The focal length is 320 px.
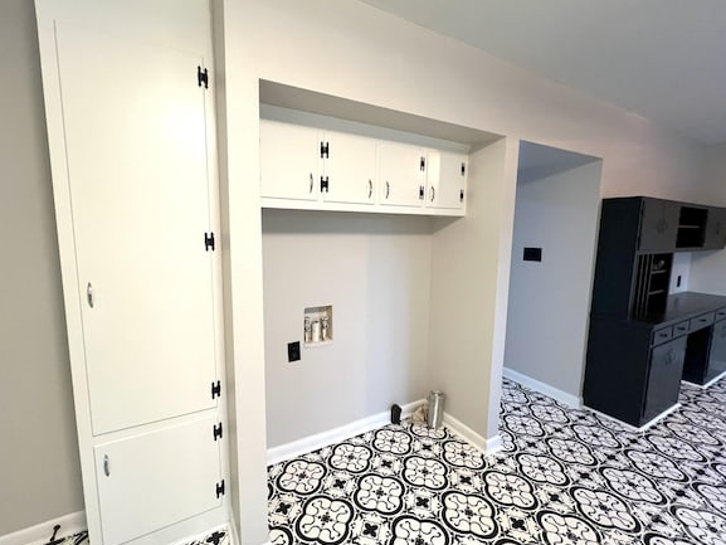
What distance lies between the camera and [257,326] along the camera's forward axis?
1410mm

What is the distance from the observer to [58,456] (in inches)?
61.6

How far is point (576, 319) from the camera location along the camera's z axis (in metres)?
2.97

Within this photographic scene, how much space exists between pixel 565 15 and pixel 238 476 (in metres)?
2.69

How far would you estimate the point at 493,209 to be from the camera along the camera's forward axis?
2205 millimetres

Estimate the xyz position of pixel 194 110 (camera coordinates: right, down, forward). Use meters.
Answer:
(-0.75, -0.72, 1.38)

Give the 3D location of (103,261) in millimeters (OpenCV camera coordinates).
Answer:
(-1080, -47, 1298)

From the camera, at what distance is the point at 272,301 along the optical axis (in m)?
2.06

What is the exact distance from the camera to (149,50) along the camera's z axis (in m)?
1.28

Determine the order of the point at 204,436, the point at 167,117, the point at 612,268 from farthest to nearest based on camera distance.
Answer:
the point at 612,268, the point at 204,436, the point at 167,117

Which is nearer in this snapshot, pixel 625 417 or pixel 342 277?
pixel 342 277

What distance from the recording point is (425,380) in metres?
2.86

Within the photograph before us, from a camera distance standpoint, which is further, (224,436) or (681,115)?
(681,115)

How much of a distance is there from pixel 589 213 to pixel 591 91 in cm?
96

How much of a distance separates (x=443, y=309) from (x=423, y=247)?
0.53 metres

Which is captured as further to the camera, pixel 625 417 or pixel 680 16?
pixel 625 417

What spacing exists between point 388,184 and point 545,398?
8.62ft

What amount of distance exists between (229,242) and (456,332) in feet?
6.11

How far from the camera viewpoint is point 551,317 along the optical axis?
3157 mm

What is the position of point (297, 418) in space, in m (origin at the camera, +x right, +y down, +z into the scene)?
(-0.47, 1.03, 2.26)

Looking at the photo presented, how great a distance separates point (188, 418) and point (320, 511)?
3.02 feet

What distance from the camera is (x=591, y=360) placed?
2.93m

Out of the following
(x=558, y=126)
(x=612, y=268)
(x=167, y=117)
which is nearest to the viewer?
(x=167, y=117)
